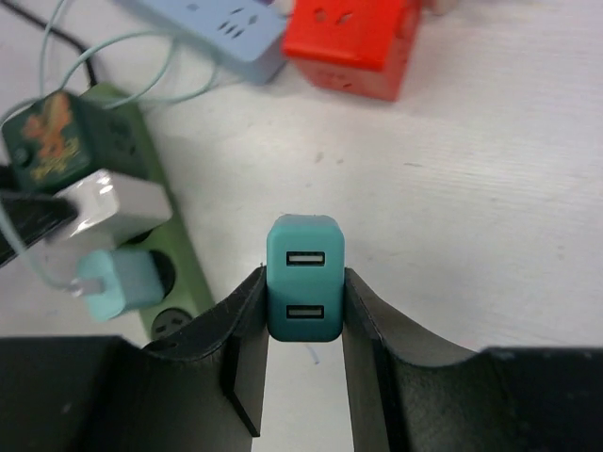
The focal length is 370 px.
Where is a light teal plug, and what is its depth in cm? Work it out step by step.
Pixel: (304, 244)
Edges: (305, 216), (305, 341)
Size in pixels = 341 - 216 = 125 px
Physical size ≈ 4.3 cm
Depth = focal length * physical size / size in pixels = 370 * 4.3 / 125 = 12.7 cm
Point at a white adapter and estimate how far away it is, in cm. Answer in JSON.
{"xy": [120, 206], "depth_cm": 21.0}
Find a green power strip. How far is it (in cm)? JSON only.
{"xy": [189, 298], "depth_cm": 26.1}
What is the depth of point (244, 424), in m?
0.091
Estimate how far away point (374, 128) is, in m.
0.241
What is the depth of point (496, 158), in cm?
21.8
